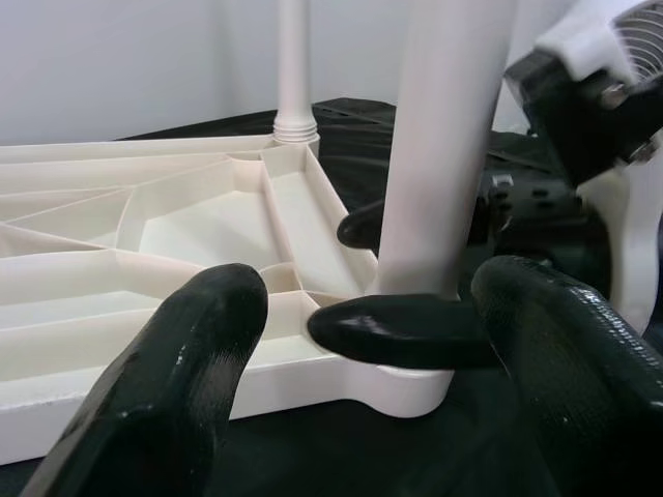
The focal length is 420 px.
The point at x=364, y=245 is how far from the point at x=395, y=466? (Unit: inches) Return JSON.
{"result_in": 3.9}

Taking the point at x=364, y=245 as the reference, how far behind it is the point at x=188, y=254 in depth? (Unit: inches) Return JSON.
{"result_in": 3.3}

Find the distance between the point at x=28, y=309 and the camera. (Unit: inches) Return JSON.
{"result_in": 9.1}

Can you tell if the point at x=121, y=293 is more than 4in away from the camera? Return JSON.
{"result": true}

